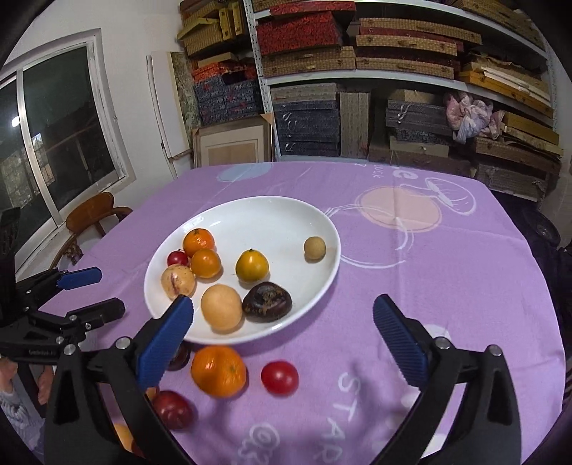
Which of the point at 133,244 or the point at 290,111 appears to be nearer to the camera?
the point at 133,244

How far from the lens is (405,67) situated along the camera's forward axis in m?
0.72

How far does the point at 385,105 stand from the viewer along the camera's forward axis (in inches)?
38.78

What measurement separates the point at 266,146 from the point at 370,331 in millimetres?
1242

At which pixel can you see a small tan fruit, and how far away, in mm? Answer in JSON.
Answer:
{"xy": [314, 248], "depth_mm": 258}

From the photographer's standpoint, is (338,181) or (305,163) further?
(305,163)

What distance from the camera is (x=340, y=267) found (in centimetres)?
26.8

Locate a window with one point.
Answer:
[53, 143]

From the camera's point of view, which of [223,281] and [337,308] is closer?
[337,308]

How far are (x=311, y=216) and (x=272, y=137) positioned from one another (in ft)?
3.56

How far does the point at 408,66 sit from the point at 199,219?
3.836 ft

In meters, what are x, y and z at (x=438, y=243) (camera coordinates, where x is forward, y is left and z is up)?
(0.267, -0.230, -0.011)

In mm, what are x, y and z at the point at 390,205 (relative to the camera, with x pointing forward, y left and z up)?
(363, -196, 56)

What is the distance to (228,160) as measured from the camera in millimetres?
1379

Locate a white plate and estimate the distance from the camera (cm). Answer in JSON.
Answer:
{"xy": [271, 211], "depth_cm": 35.1}

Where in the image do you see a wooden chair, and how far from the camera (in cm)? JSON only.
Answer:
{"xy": [96, 211], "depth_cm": 76.9}

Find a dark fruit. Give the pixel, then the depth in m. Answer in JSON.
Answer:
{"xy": [267, 300], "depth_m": 0.205}

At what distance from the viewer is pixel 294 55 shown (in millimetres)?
897

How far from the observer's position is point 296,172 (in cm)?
53.6

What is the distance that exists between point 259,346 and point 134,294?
0.725 ft

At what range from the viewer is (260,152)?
1276 millimetres

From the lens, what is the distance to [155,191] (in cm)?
132.3
